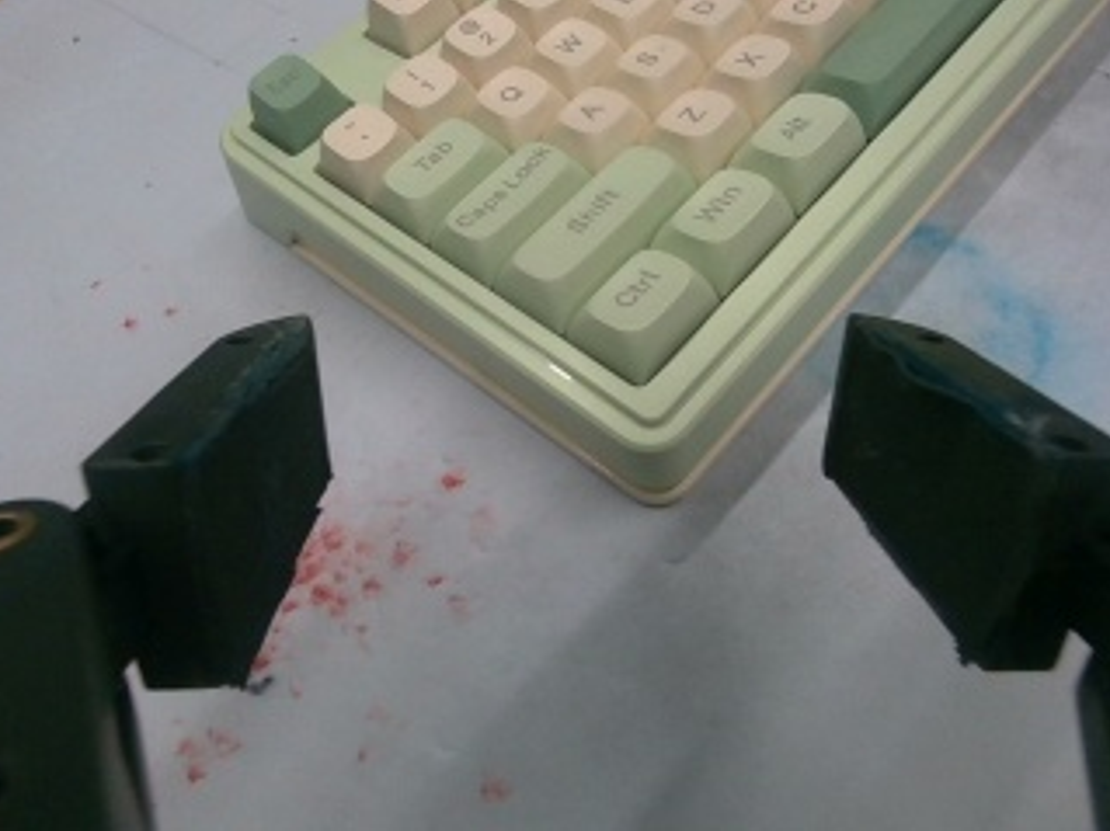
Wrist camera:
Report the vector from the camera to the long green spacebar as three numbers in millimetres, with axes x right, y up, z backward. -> (73, 75, -149)
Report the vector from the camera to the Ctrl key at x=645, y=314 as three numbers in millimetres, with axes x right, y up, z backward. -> (18, 17, -129)
